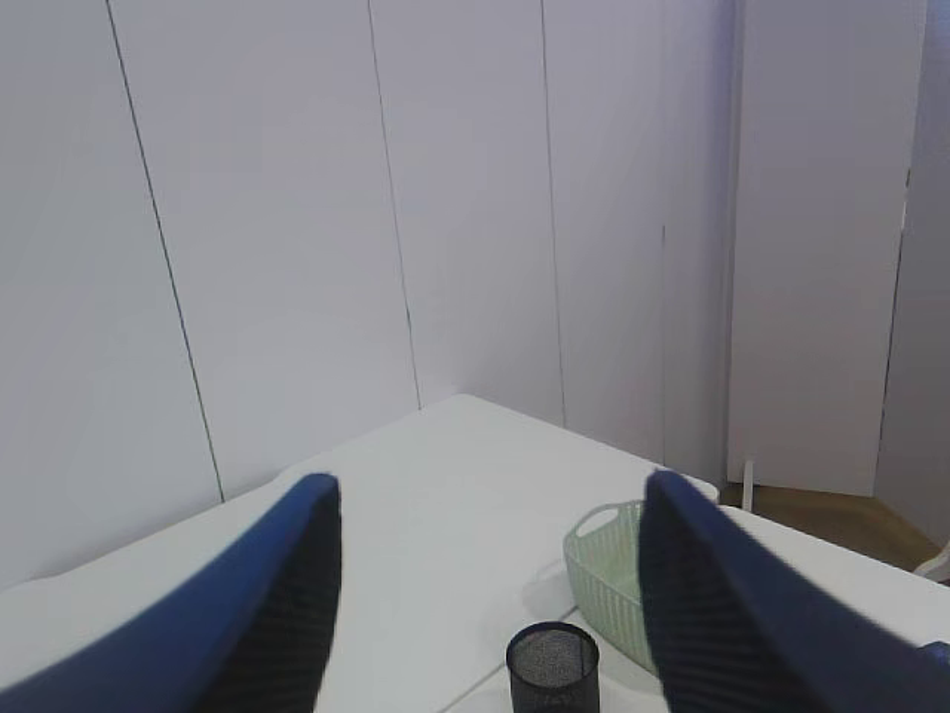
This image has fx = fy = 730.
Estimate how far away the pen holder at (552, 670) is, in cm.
65.8
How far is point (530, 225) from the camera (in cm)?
151.4
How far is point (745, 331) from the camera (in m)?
2.051
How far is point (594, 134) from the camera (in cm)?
158.0
